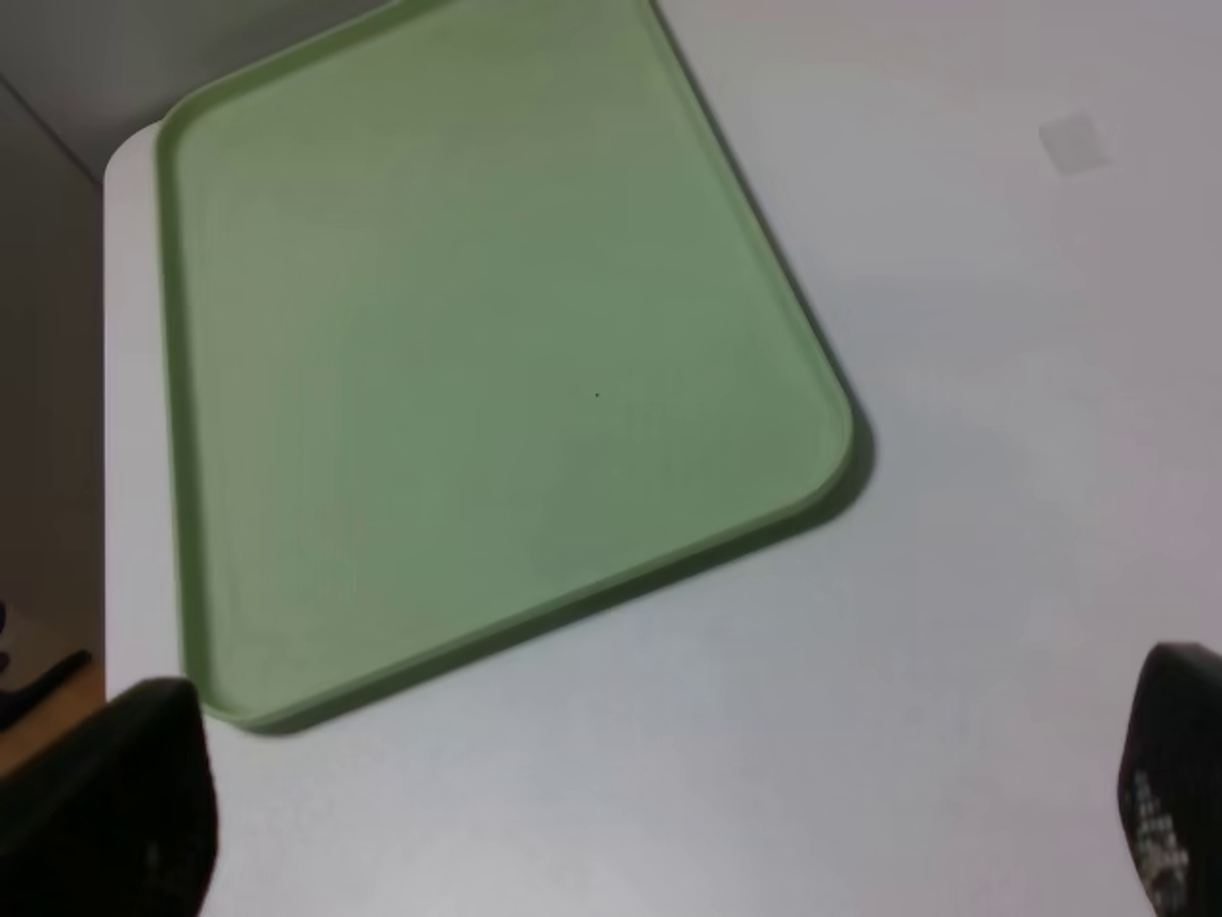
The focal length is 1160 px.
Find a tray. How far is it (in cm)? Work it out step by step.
Pixel: (476, 342)
Edge pixels: (170, 436), (748, 205)
Size in the image = √((748 − 170)² + (436 − 205)²) = 622 px
Physical size ≈ 26.6 cm
Depth = focal length × physical size / size in the image = 1160 × 26.6 / 622 = 49.6 cm
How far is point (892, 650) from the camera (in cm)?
36.9
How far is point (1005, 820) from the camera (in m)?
0.334
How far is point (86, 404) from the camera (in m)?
0.769
